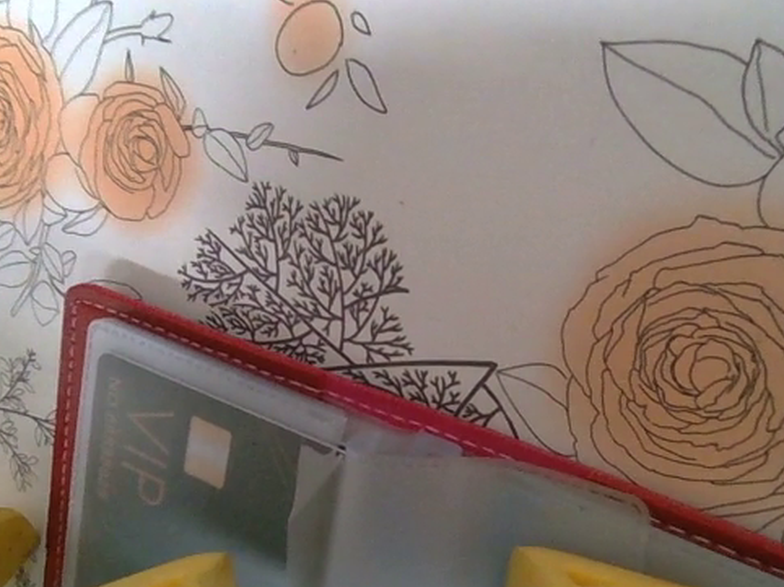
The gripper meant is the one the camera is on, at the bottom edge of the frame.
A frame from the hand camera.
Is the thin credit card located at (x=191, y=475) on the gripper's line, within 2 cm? Nope
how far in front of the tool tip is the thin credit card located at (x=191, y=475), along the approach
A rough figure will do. 0.02 m
